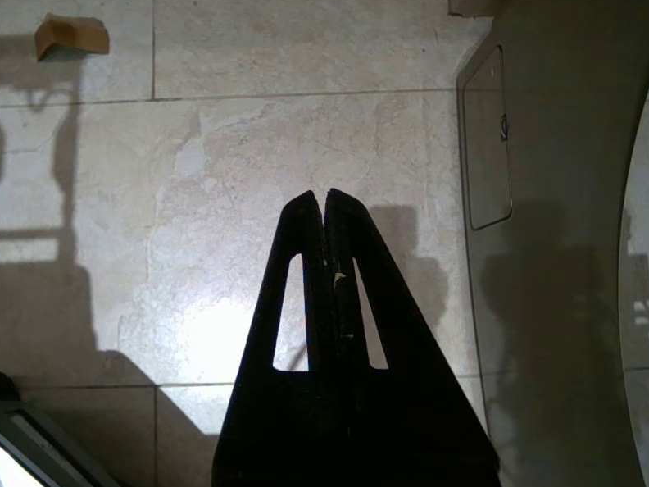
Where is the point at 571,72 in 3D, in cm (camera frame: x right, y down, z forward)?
(16.9, -11.8, 37.5)

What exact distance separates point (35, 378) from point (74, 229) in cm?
17.3

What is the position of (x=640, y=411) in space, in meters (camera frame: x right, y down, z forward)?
(0.175, 0.093, 0.312)

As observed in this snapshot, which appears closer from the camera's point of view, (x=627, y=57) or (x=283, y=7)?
(x=627, y=57)

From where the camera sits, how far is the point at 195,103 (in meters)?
0.61

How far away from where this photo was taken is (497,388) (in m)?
0.55

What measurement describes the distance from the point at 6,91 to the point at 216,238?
31.5cm

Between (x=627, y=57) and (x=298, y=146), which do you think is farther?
(x=298, y=146)

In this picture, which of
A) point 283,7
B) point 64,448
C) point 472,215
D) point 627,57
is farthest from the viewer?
point 283,7

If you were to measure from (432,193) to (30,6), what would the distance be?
537mm

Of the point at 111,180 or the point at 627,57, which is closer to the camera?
the point at 627,57

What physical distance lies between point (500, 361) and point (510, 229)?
13.8 cm

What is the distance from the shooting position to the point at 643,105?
11.67 inches

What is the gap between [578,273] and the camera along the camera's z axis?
0.38m

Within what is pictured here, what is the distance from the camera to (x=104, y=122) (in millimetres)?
606

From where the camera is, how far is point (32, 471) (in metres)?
0.34

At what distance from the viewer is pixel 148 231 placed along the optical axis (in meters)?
0.60

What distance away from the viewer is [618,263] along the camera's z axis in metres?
0.33

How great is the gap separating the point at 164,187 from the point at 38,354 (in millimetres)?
237

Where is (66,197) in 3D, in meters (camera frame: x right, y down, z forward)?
(-0.302, -0.054, 0.595)

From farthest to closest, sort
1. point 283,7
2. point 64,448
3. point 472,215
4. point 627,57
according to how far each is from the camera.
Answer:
point 283,7 → point 472,215 → point 64,448 → point 627,57

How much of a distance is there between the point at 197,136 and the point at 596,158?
421 millimetres

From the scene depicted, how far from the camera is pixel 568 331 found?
396mm
